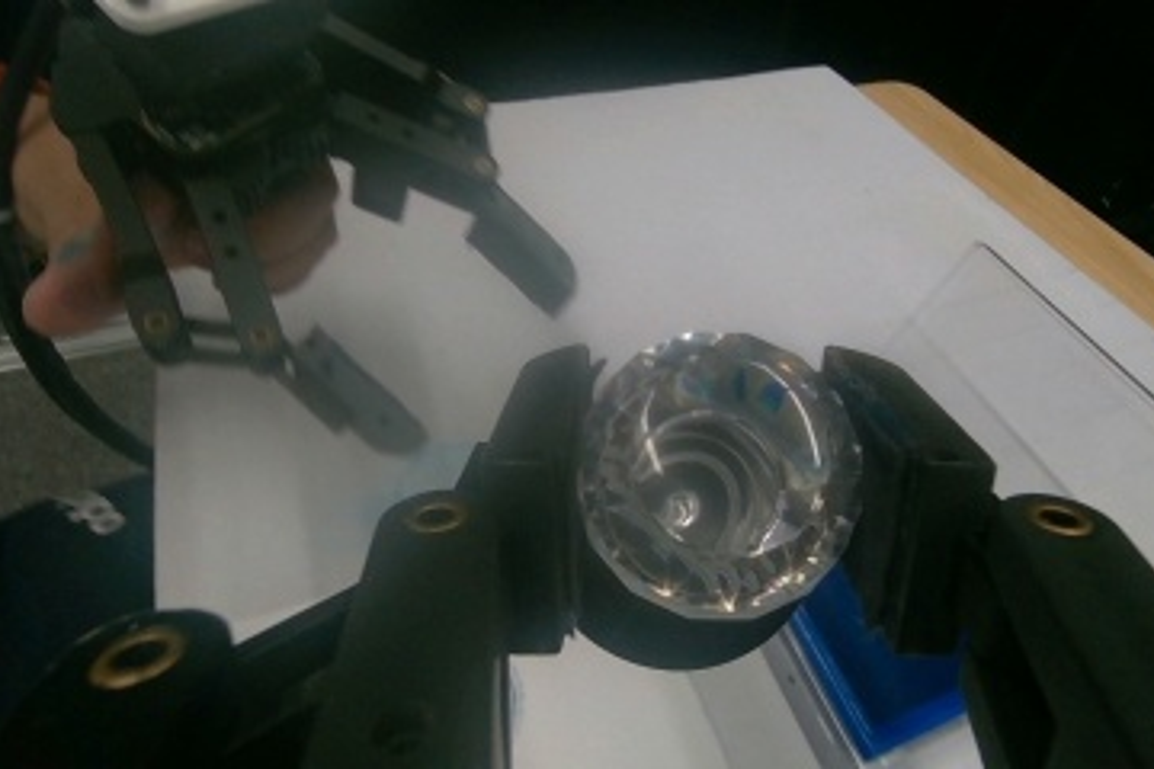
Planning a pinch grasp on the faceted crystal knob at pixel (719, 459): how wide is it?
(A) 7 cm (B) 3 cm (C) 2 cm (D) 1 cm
B
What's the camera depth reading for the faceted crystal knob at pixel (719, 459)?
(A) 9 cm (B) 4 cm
A
